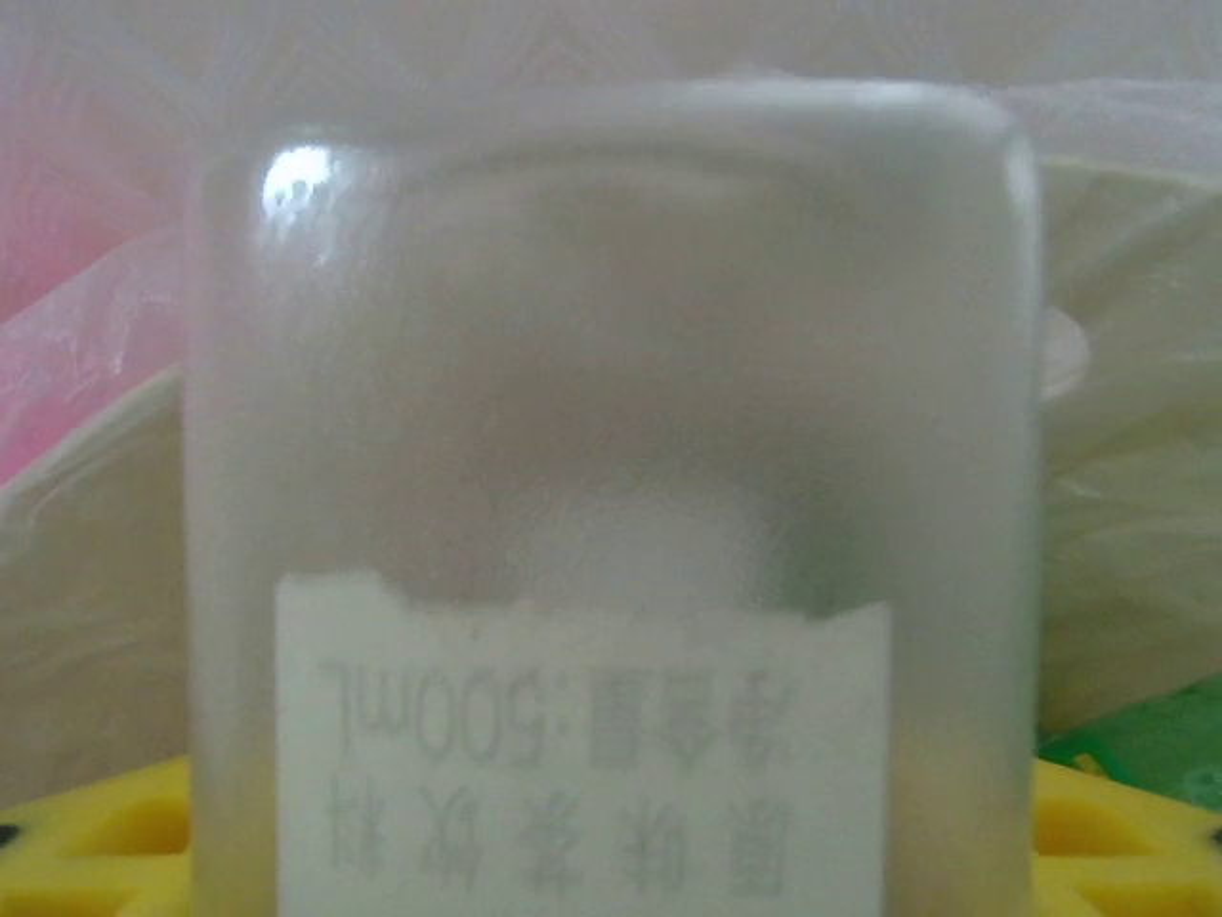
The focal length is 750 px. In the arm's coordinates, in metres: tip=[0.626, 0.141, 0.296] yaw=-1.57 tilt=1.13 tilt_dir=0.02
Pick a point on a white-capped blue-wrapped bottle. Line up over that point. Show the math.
White-capped blue-wrapped bottle: pixel (613, 444)
Going straight down, the gripper lands at: (615, 754)
Offset right in the picture ≈ 0.002 m
Offset up in the picture ≈ 0.003 m
Picture right, in the arm's axes = (cos(yaw), sin(yaw)) = (cos(-1.57), sin(-1.57)) = (0.001, -1.000)
Picture up, in the arm's axes = (-sin(yaw), cos(yaw)) = (1.000, 0.001)
Move = offset right * picture right + offset up * picture up = 0.002 * (0.001, -1.000) + 0.003 * (1.000, 0.001) = (0.003, -0.002) m
Goal = tip + move = (0.626, 0.141) + (0.003, -0.002) = (0.629, 0.139) m
Length of the move = sqrt(0.003^2 + (-0.002)^2) = 0.004 m
Lined up to begin with (within 0.02 m)? 0.004 < 0.02, so yes
